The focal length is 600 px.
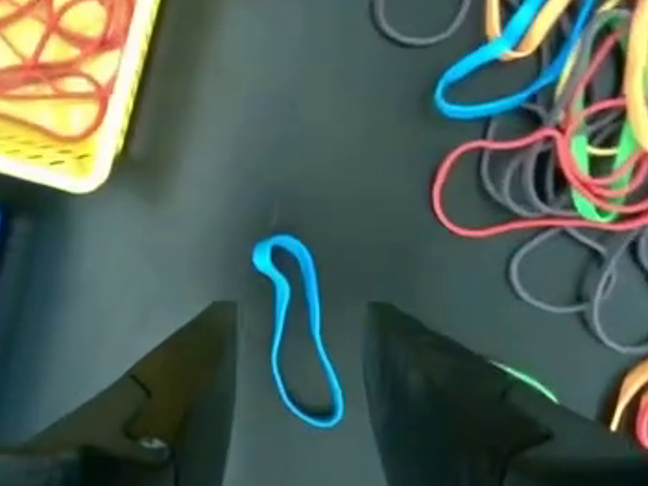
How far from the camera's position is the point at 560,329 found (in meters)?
0.24

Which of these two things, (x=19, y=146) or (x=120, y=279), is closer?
(x=19, y=146)

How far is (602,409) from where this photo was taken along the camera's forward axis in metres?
0.25

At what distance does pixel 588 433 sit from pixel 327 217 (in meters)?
0.17

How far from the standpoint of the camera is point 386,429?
0.308ft

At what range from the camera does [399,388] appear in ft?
0.29

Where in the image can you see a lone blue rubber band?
[296,331]

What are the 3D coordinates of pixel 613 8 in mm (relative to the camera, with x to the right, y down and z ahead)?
(106, -87, 233)

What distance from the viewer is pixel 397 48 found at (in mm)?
233

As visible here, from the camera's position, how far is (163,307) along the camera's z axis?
22.8cm

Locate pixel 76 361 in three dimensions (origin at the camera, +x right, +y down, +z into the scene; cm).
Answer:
(-9.7, 4.7, 22.5)

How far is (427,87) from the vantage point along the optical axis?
9.24 inches

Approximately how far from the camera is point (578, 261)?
0.24 meters

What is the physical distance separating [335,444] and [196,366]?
0.17m

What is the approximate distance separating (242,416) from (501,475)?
18.3 cm

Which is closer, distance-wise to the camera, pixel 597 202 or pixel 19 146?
pixel 19 146

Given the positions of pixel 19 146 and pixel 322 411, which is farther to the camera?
pixel 322 411

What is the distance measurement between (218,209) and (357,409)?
0.311ft
